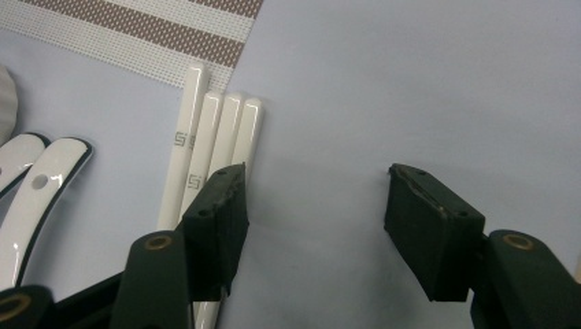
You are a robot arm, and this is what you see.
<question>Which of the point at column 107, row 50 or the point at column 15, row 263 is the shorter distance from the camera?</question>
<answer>point at column 15, row 263</answer>
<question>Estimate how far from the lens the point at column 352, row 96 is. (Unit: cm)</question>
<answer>11.4</answer>
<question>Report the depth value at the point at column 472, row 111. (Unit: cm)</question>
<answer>10.8</answer>
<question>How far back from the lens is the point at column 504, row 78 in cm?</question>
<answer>10.9</answer>
